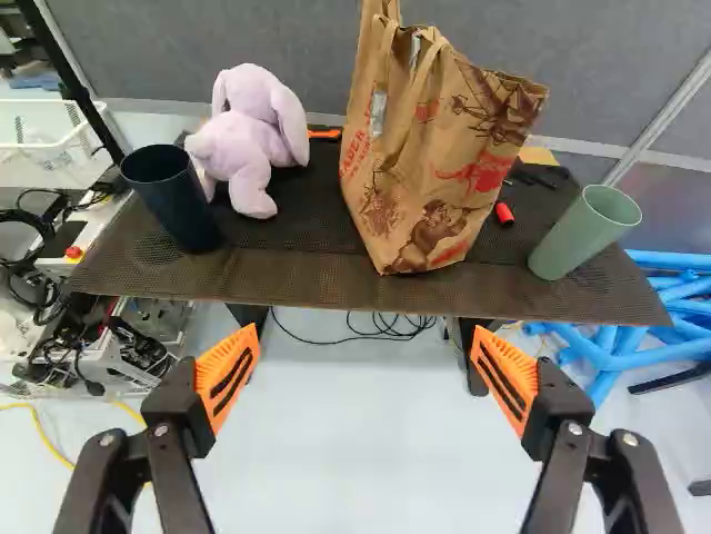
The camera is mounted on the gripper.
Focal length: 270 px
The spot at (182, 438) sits 0.103 m from the camera.
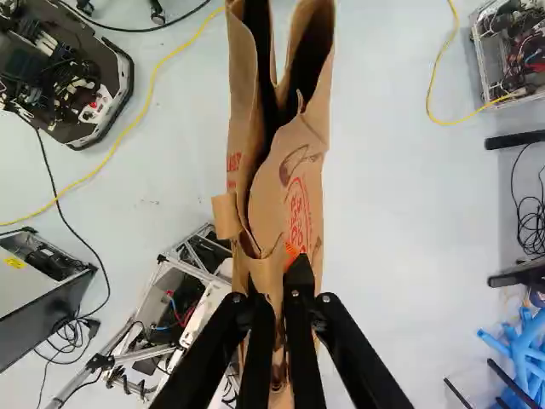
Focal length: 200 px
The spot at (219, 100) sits 1.062 m from the camera.
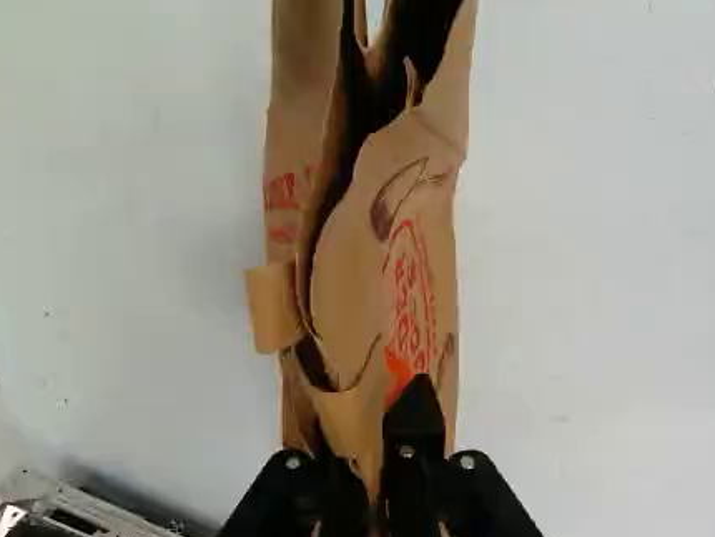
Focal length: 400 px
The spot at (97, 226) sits 0.518 m from the camera.
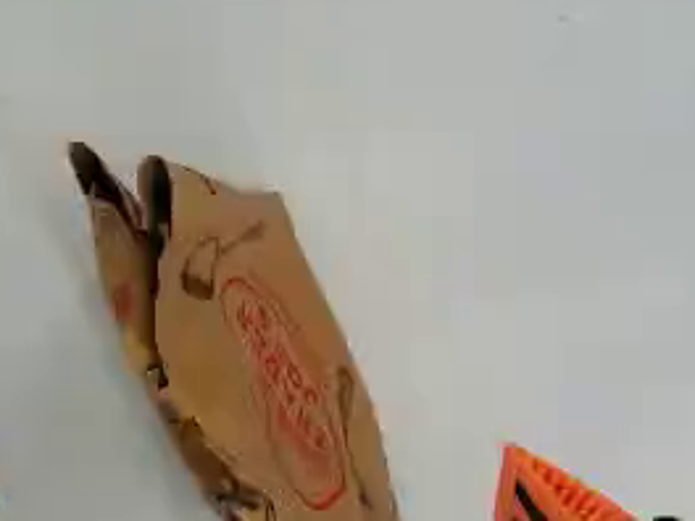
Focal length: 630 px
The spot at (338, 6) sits 0.634 m from the camera.
